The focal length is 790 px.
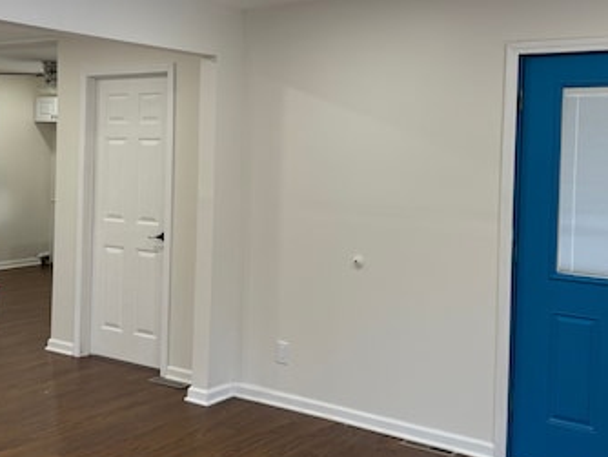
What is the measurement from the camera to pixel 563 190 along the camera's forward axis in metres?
4.12

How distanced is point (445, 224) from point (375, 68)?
3.12 ft

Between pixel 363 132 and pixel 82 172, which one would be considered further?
pixel 82 172

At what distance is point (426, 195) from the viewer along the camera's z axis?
4.39 meters

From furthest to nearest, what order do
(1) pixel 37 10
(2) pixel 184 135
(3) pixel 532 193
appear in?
(2) pixel 184 135
(3) pixel 532 193
(1) pixel 37 10

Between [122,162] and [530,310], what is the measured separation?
2.92 meters

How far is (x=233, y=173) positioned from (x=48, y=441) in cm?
191

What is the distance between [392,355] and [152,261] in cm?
186

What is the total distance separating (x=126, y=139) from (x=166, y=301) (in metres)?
1.19

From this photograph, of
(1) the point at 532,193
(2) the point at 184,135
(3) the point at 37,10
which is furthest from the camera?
(2) the point at 184,135

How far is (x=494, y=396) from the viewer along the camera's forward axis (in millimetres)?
4314

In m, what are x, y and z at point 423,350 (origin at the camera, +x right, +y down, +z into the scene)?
(0.63, 0.65, 4.49)

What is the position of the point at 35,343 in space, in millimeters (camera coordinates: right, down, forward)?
(-2099, 898, 6095)

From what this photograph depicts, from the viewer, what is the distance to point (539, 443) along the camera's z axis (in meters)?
4.26

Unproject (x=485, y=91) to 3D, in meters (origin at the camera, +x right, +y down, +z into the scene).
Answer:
(0.93, -0.71, 4.20)

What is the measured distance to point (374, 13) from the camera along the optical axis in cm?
446

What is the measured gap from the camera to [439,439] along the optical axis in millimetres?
4461

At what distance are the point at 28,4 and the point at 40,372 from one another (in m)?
2.80

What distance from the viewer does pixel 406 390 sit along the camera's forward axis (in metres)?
4.56

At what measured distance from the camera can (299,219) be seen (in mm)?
4839

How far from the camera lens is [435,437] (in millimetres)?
4470

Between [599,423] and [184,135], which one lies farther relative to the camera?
[184,135]

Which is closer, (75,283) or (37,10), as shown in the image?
(37,10)
